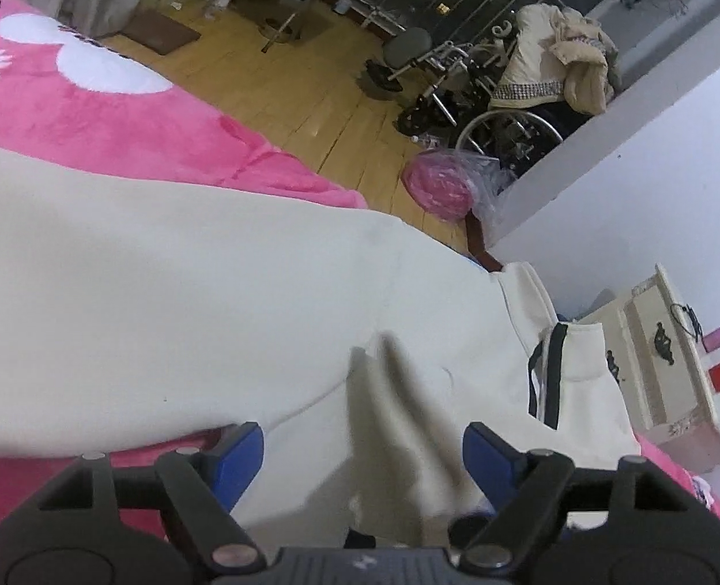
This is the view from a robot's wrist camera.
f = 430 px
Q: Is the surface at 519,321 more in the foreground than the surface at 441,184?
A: yes
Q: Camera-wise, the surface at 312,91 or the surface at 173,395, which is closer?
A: The surface at 173,395, I think.
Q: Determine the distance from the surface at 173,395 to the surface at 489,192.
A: Estimated: 5.1ft.
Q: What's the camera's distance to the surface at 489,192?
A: I'd say 5.1ft.
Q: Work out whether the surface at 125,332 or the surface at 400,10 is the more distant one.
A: My answer is the surface at 400,10.
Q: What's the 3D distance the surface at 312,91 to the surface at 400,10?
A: I get 4.8ft.
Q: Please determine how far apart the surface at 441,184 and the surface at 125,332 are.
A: Looks like 4.7ft.
